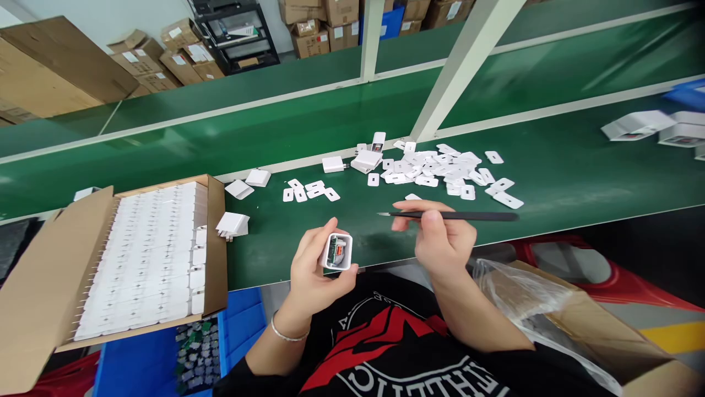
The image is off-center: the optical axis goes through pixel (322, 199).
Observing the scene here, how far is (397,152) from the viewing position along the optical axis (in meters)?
0.466

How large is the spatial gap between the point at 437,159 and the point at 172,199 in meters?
0.661

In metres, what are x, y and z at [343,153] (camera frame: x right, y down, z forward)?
(0.058, -0.169, 0.482)

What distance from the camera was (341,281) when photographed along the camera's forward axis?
0.196m

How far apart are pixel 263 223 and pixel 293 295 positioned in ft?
0.799

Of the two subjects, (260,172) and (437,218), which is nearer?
(437,218)

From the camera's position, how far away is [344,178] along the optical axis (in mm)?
452

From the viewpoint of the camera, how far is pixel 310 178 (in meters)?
0.466

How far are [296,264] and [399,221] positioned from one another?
0.143 m

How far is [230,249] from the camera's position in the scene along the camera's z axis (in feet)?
1.321

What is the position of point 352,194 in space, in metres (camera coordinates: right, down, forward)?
(0.075, -0.016, 0.425)

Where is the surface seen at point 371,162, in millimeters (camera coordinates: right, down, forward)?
(113, -112, 400)

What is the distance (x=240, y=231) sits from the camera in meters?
0.382

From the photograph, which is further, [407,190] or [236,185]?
[236,185]

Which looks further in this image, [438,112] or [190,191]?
[190,191]

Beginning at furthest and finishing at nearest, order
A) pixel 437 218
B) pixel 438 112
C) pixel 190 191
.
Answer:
pixel 190 191 → pixel 438 112 → pixel 437 218

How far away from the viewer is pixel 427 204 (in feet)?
0.626

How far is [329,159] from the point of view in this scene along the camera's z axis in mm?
454

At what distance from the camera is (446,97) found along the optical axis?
1.116 ft

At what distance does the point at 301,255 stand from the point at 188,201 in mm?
374

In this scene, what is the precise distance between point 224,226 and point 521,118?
32.33 inches

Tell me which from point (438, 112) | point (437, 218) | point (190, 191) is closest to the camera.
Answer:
point (437, 218)

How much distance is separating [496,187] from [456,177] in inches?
3.39
